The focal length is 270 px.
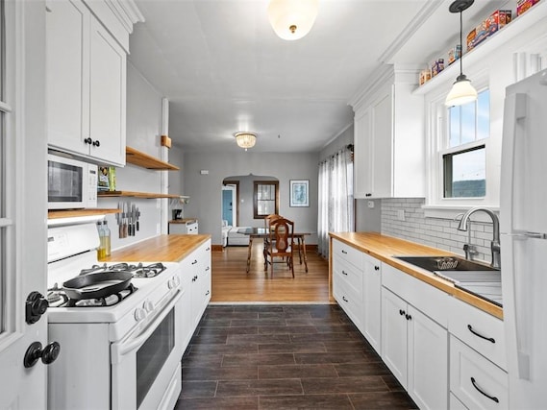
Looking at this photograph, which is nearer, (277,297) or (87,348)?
(87,348)

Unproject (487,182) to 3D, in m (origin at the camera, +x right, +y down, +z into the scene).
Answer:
(1.41, -0.15, 1.87)

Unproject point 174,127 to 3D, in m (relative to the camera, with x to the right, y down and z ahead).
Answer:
(-1.78, -1.39, 4.83)

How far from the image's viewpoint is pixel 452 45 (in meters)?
2.26

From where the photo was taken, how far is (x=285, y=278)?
177 inches

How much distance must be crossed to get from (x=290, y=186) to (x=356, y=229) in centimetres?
311

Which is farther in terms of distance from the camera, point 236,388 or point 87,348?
point 236,388

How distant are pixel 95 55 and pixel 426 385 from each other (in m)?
2.60

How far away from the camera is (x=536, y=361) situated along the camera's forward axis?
0.88 metres

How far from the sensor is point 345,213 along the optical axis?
498cm

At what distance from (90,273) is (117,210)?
16.9 inches

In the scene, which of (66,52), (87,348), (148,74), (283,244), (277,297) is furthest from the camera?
(283,244)

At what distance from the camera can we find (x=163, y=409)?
1.42m

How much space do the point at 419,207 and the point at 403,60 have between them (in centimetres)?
135

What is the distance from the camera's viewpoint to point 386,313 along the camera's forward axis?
6.59ft

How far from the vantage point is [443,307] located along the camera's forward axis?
1397mm

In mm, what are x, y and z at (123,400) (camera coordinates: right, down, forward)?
(-561, 732, 1000)

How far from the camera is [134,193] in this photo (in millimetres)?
2028

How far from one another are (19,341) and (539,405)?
1.51 metres

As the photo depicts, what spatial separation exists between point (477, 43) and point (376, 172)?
1.36 meters

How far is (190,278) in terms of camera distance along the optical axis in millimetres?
2279

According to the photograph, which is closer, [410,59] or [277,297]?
[410,59]

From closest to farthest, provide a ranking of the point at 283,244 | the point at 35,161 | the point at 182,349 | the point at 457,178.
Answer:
the point at 35,161 < the point at 182,349 < the point at 457,178 < the point at 283,244
